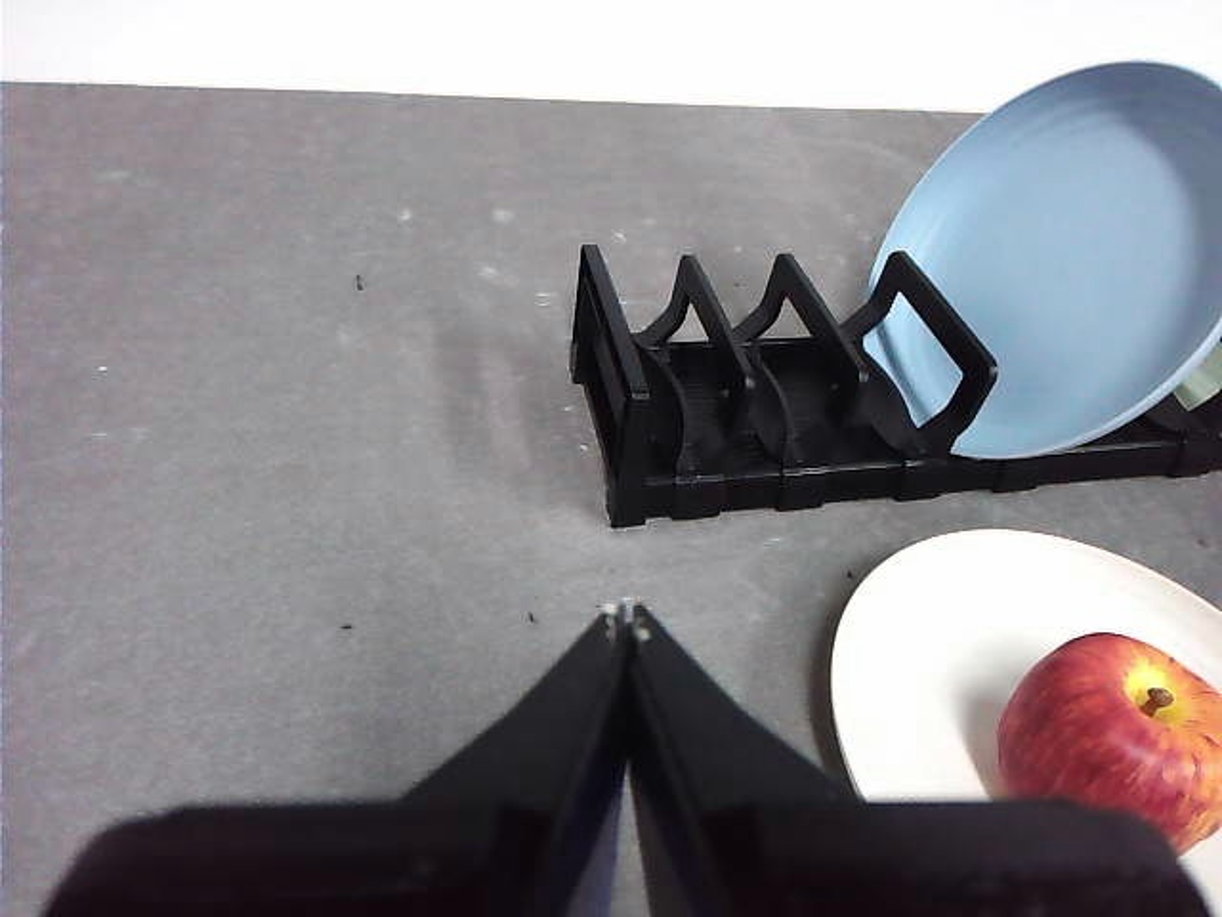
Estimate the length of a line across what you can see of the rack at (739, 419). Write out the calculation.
True size: about 13.2 cm
Edge pixels: (896, 253), (896, 497)
Apparent size = 497 - 253 = 244 px
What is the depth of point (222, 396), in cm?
42.2
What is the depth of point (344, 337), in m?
0.47
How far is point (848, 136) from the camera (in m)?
0.74
